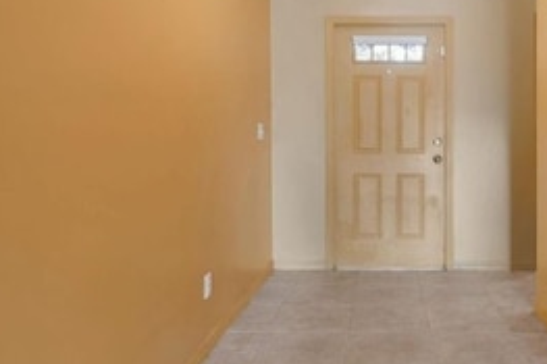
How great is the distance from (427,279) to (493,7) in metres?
2.24

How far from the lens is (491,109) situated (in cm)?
407

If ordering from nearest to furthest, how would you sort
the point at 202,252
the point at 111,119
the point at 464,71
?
the point at 111,119 → the point at 202,252 → the point at 464,71

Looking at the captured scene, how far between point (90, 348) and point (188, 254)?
2.81 feet

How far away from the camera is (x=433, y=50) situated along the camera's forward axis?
414 centimetres

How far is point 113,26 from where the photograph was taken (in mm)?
1854

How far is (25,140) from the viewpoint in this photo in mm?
1442

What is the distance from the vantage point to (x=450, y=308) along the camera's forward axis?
11.0ft

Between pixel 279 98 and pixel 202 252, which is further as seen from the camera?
pixel 279 98

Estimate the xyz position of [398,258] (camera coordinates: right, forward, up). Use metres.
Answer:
(1.06, 4.37, -0.63)

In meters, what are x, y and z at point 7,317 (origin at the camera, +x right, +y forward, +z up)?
(-0.58, 1.41, -0.30)

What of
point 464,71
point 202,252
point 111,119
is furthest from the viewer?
point 464,71

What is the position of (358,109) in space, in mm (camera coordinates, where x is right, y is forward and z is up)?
(728, 4330, 603)

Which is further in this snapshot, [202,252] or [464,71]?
[464,71]

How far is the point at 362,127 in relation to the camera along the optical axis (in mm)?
4341

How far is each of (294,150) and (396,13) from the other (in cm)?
138

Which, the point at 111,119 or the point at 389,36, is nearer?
the point at 111,119

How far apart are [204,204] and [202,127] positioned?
386 millimetres

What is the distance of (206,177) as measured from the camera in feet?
9.41

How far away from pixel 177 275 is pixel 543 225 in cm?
203

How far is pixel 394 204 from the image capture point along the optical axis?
4354 mm

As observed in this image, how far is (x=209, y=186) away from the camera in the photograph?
114 inches

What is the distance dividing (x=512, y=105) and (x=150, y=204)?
310cm
